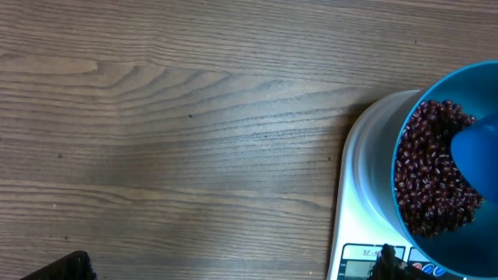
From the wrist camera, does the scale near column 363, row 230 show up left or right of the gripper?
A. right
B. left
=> A
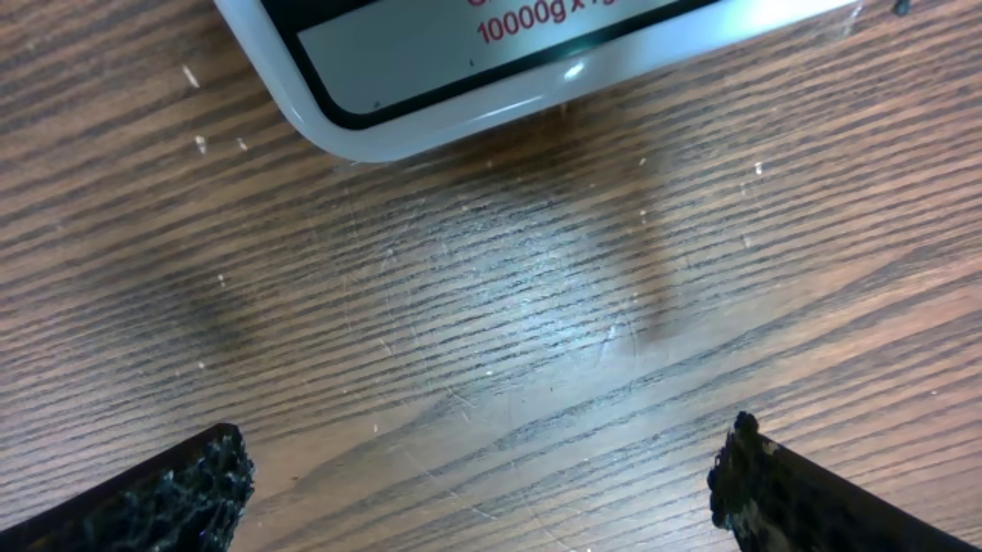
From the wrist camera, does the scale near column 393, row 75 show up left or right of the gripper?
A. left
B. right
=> A
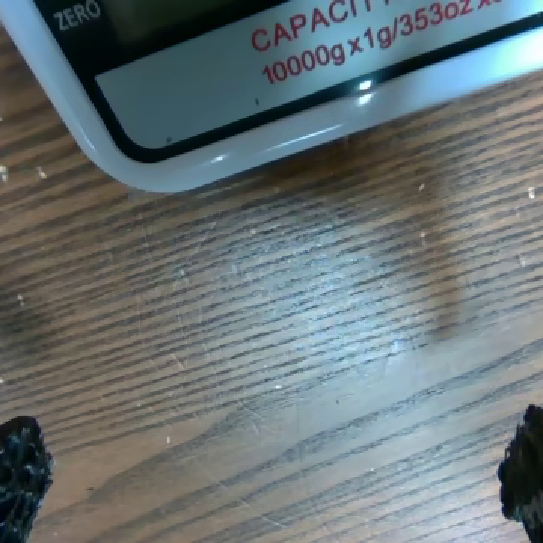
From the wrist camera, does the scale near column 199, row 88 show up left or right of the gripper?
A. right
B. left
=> B
